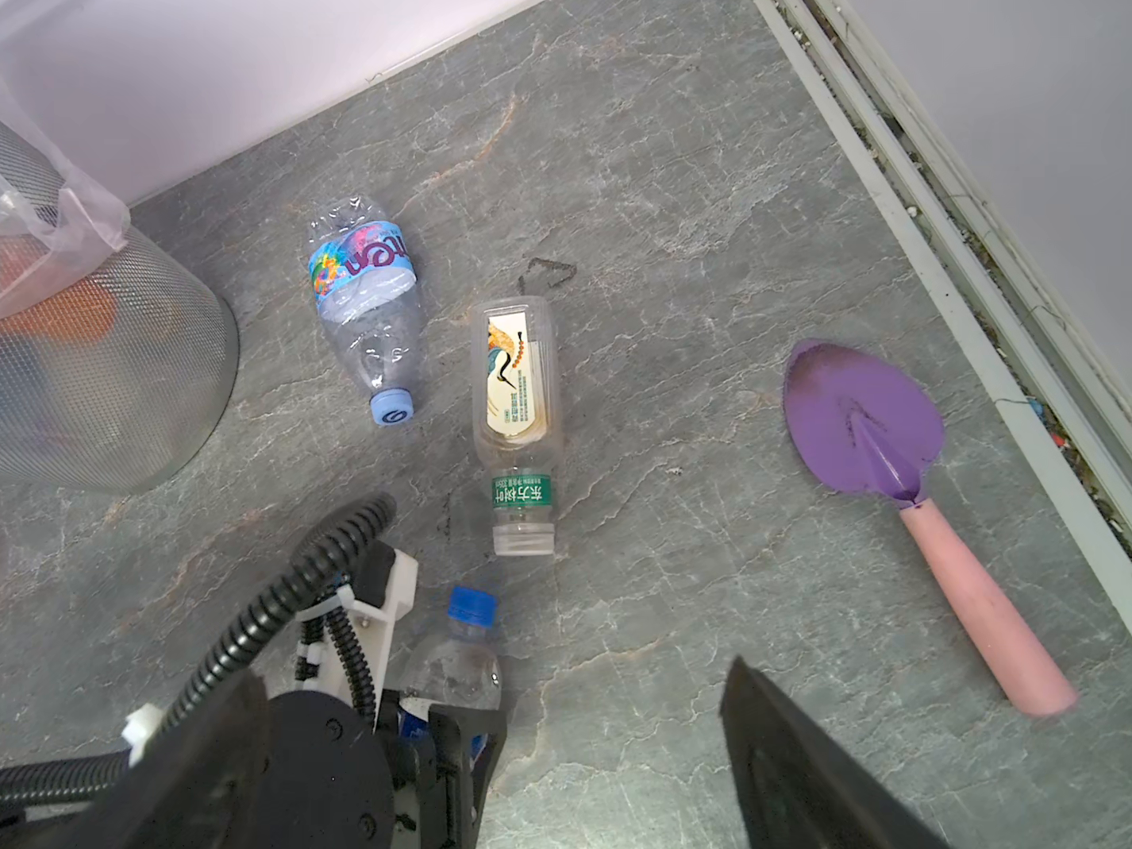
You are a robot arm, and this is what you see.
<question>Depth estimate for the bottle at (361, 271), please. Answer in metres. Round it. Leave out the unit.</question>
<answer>0.44</answer>
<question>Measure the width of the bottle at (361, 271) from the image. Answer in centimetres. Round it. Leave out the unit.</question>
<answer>8</answer>
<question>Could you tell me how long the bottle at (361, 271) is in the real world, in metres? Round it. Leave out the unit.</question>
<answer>0.20</answer>
